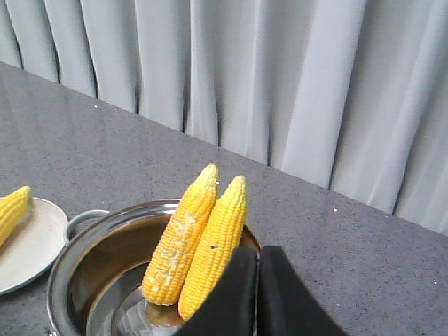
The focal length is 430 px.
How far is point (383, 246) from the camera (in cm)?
71.9
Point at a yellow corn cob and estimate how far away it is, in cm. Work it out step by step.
Position in the image: (166, 272)
Endpoints: (155, 303), (207, 164)
Size in the image = √((207 − 155)² + (303 − 164)²) = 148 px
True size ≈ 17.9 cm
Distance = focal length × true size ÷ size in the image = 430 × 17.9 ÷ 148 = 52.0 cm
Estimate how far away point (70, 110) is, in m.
0.99
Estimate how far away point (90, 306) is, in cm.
51.9
